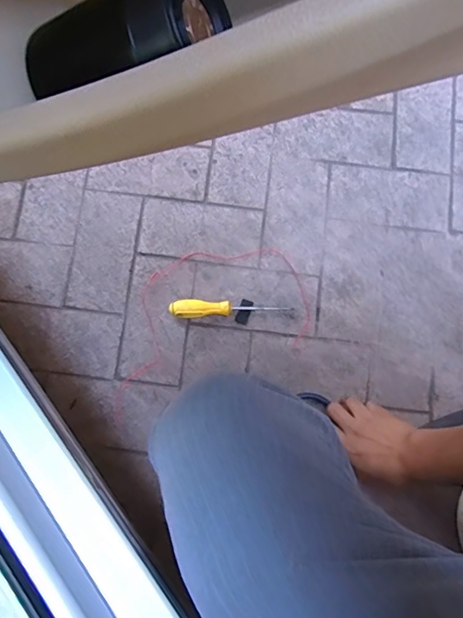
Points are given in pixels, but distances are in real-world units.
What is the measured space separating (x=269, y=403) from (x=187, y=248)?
0.425 metres

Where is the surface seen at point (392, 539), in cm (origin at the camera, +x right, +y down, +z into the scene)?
(12.5, 17.9, 35.3)

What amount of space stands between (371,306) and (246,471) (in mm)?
463

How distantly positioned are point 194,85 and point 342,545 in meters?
0.319

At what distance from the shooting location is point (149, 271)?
732mm

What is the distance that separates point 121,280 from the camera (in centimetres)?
72.9

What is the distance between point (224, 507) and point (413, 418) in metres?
0.469

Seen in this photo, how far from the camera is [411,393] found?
70.0cm

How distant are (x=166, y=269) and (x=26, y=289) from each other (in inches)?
8.97

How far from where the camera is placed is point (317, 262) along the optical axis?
0.733 metres

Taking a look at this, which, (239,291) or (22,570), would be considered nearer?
(22,570)

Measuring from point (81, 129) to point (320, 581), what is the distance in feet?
1.066

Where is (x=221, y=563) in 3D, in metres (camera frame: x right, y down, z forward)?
(-0.007, 0.180, 0.322)

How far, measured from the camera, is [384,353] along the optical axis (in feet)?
2.327

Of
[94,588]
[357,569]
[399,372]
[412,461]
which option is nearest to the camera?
[357,569]

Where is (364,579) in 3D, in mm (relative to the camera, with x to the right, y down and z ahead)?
(97, 197, 330)

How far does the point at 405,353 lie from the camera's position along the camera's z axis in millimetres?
710

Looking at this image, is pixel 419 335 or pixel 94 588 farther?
pixel 419 335

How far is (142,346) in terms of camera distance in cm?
70.8

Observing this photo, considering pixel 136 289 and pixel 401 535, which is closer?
pixel 401 535

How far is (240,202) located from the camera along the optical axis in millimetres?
756

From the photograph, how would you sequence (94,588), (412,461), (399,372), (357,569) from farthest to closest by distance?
(399,372), (412,461), (94,588), (357,569)

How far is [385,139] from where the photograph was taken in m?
0.778
